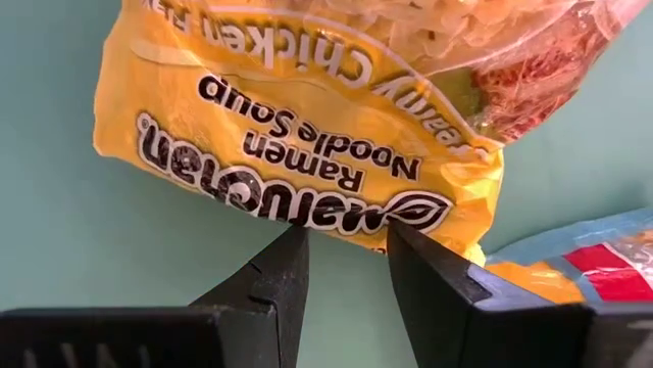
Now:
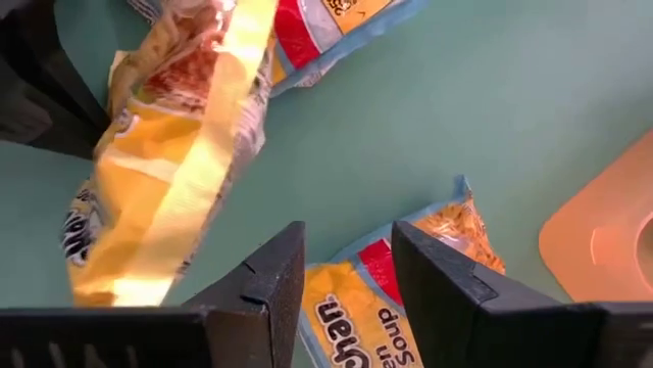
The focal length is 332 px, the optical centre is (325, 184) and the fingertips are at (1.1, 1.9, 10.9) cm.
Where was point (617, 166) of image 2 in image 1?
out of view
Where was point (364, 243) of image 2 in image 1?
[568, 245]
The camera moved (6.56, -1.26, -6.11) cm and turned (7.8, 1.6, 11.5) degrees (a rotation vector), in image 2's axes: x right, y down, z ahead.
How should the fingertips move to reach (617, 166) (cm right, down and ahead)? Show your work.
Same point in image 1: out of view, so can't triangulate
Depth by eye ≈ 21.2 cm
Right of the camera ≈ 18.9 cm
Down from the camera ≈ -1.2 cm
Offset = (right, down, depth) − fingertips = (18.9, -1.2, 21.2) − (1.1, 1.9, 10.9) = (17.8, -3.1, 10.3) cm
Between the fingers? no
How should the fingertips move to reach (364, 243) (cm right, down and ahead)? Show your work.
Same point in image 1: (568, 245)
Lens distortion: small
Without the rotation = (568, 245) rotated by (-7.8, -1.6, -11.5) degrees = (572, 241)
Shift in x = 572 − 364 = 208 px
Pixels from centre = 572 − 325 = 247 px
Depth = (focal length × move right − pixels from centre × move ahead) ÷ shift = (332 × 6.56 − 247 × (-6.11)) ÷ 208 = (2177.92 − (-1509.17)) ÷ 208 = 3687.09 ÷ 208 = 17.7 cm
Right of the camera = (x − centre x) × depth ÷ focal length = (364 − 325) × 17.7 ÷ 332 = 2.1 cm
Down from the camera = (y − centre y) × depth ÷ focal length = (243 − 184) × 17.7 ÷ 332 = 3.1 cm
Offset = (right, down, depth) − fingertips = (2.1, 3.1, 17.7) − (1.1, 1.9, 10.9) = (1.0, 1.2, 6.8) cm
Between the fingers? no
